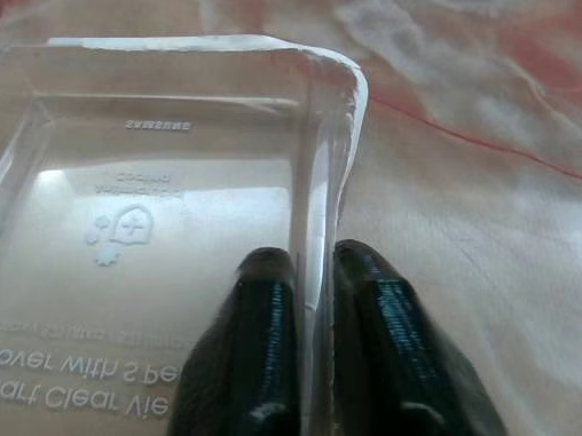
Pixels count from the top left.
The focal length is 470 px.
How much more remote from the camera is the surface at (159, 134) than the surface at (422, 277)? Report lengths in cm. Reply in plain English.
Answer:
The surface at (159, 134) is 3.6 cm farther back.
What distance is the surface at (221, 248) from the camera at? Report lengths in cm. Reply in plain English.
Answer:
I'd estimate 11.5 cm.
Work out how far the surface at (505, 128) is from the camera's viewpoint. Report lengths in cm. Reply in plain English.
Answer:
About 13.0 cm from the camera.
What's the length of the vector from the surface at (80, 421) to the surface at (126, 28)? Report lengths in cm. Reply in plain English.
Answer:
Straight line: 12.2 cm.
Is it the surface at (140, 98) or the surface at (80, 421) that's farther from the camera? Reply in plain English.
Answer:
The surface at (140, 98), I'd say.
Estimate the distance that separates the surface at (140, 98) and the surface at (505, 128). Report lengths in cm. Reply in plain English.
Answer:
Just about 10.9 cm.
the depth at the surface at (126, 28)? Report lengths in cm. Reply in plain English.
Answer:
That's 15.4 cm.
